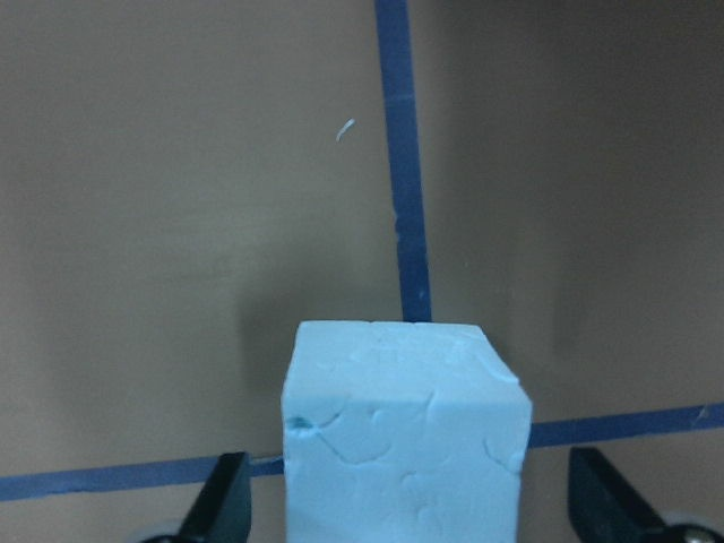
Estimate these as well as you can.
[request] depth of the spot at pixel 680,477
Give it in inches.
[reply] The spot at pixel 680,477 sits about 7.7 in away.
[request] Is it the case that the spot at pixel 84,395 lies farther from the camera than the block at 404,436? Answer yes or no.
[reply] yes
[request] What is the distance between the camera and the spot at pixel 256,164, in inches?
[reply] It's roughly 6.6 in from the lens.
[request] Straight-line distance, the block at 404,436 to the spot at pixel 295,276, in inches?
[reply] I get 2.8 in.
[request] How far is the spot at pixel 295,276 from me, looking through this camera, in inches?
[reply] It's roughly 6.9 in from the lens.
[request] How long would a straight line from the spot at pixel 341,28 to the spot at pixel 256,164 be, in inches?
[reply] Somewhere around 1.9 in.
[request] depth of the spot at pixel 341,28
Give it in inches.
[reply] About 6.3 in.
